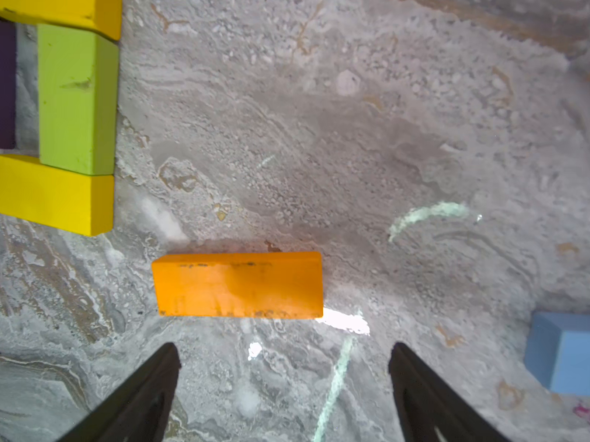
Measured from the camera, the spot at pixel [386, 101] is 11 cm away.
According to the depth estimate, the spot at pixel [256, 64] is 11 cm from the camera.
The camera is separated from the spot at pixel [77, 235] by 14 cm.
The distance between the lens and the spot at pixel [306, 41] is 11 cm.
